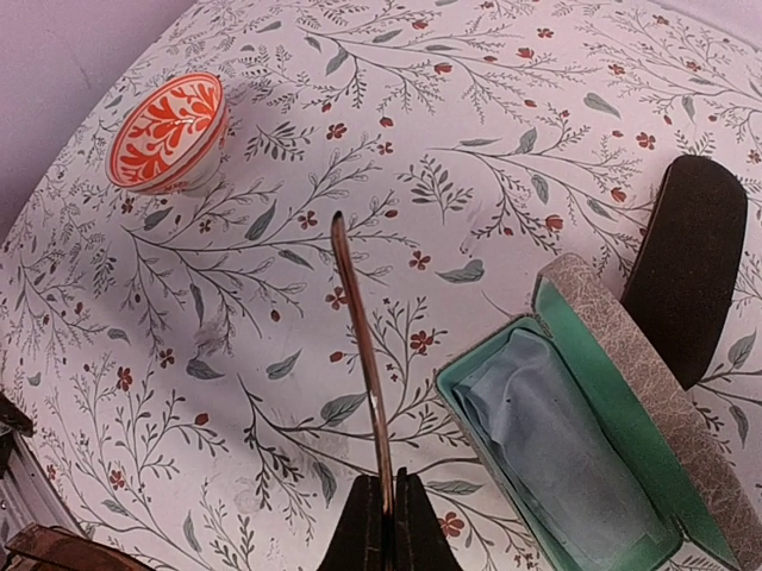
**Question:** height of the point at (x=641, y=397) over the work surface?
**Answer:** Its height is 8.3 centimetres.

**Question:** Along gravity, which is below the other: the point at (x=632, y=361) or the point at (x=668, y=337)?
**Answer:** It's the point at (x=668, y=337).

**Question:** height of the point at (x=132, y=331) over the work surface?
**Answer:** Its height is 0.0 centimetres.

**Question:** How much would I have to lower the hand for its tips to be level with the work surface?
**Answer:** The drop is 11.8 centimetres.

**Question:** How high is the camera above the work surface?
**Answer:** It's 22.3 centimetres up.

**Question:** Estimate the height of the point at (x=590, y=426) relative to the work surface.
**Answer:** Its height is 2.2 centimetres.

